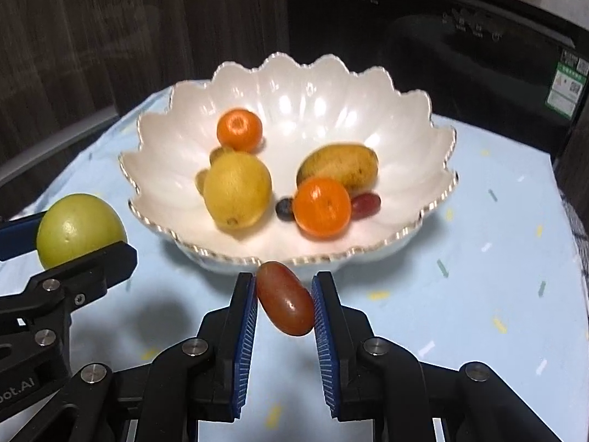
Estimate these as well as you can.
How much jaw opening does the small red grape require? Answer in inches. 0.6in.
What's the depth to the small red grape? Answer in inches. 4.3in.
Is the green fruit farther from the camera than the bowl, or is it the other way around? The bowl.
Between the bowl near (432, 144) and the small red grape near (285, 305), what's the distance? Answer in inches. 8.9in.
